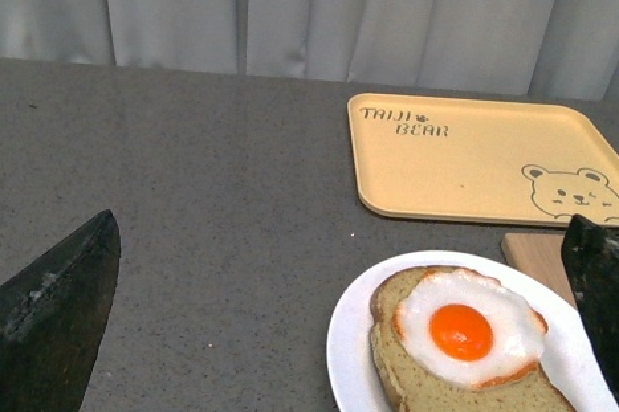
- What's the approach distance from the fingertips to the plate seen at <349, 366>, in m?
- About 0.147 m.
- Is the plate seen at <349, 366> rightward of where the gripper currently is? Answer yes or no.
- yes
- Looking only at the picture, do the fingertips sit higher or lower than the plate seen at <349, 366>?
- Higher.
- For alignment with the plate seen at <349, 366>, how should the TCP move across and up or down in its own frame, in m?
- Right 0.031 m / down 0.243 m.
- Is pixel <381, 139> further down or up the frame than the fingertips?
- Up.
